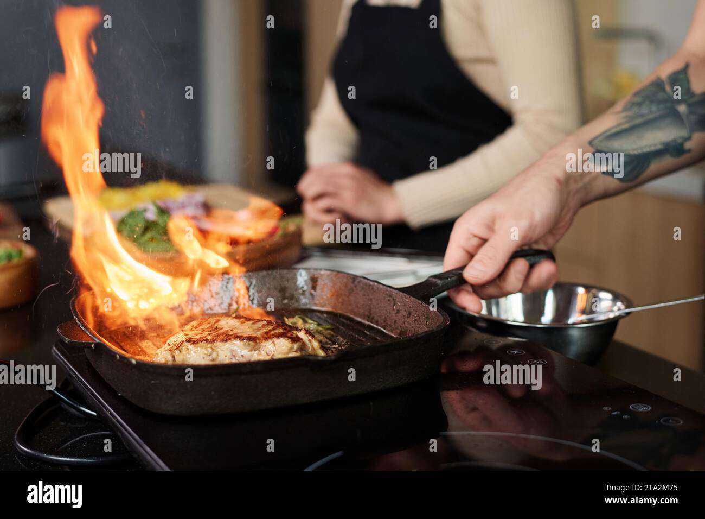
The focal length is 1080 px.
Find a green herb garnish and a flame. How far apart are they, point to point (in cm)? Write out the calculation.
Green herb garnish: pixel (147, 230), depth ~ 114.6 cm
Flame: pixel (87, 187), depth ~ 101.2 cm
Offset in the image plane ~ 4.8 cm
Depth offset = 114.6 - 101.2 = 13.4 cm
Straight-line distance = sqrt(offset in the image plane**2 + depth offset**2) = sqrt(4.8**2 + 13.4**2) = 14.2 cm
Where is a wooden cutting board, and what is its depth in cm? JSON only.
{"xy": [213, 198], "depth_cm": 123.1}
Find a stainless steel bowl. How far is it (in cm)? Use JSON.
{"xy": [553, 319], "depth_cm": 105.5}
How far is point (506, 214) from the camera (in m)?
1.038
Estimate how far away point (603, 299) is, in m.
1.039
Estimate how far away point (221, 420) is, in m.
0.802
